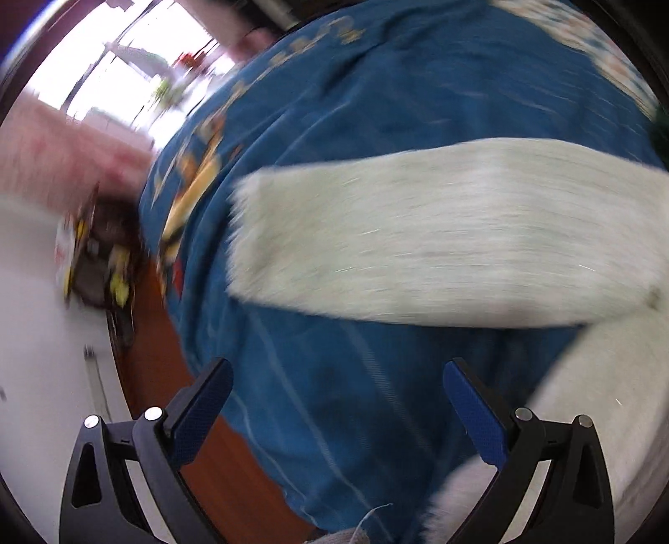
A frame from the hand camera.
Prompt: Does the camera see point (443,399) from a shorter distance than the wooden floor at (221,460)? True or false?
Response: true

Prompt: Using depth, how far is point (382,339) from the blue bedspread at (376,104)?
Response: 232 millimetres

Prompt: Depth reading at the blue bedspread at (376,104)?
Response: 218 millimetres

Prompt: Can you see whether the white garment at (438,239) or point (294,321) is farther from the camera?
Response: point (294,321)

